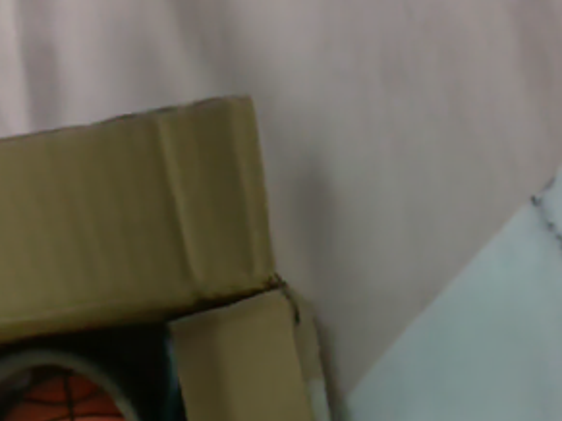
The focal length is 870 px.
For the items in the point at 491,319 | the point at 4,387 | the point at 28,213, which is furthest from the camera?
the point at 491,319

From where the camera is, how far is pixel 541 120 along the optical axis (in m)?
0.39

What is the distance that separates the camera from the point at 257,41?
1.316 feet

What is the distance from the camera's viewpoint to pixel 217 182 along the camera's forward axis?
0.766 feet

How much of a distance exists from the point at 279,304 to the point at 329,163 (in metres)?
0.15

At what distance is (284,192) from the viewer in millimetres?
392

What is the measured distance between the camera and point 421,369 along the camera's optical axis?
38.0cm

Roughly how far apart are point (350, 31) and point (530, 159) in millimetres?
98

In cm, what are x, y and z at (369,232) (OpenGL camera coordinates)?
(3.9, -1.0, -38.8)

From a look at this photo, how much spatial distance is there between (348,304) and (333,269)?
17 mm

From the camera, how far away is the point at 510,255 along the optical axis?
38.5 cm

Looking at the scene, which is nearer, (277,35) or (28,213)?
(28,213)

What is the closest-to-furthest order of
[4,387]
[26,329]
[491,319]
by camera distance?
[26,329] → [4,387] → [491,319]

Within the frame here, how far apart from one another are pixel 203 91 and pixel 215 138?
0.575 feet

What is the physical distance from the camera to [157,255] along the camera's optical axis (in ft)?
0.79

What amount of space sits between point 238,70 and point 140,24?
5.1cm

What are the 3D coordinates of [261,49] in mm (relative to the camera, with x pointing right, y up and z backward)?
(-9, 73, -401)

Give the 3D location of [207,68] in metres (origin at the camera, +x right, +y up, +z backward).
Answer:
(-0.034, 0.065, -0.401)

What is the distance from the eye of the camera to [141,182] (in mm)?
231

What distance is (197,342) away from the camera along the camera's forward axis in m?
0.25

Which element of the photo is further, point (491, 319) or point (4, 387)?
point (491, 319)

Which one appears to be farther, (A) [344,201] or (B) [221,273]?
(A) [344,201]

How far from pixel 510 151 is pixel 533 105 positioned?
23 millimetres
